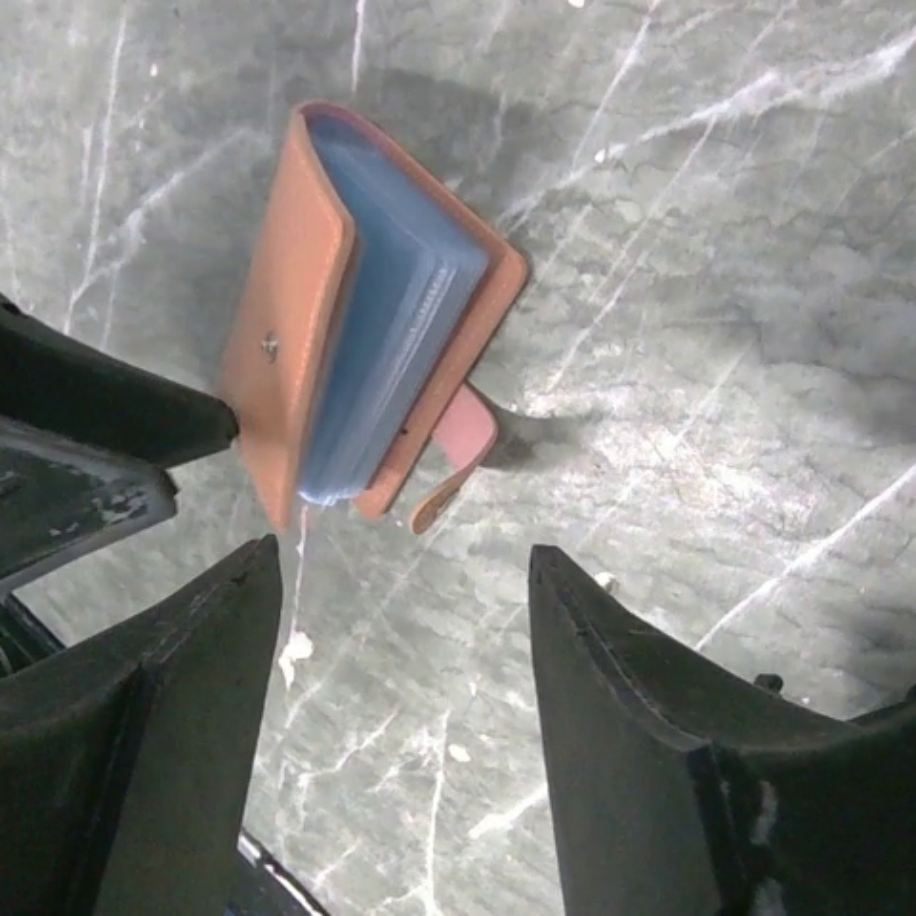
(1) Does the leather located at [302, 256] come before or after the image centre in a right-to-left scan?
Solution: After
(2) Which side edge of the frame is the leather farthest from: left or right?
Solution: Right
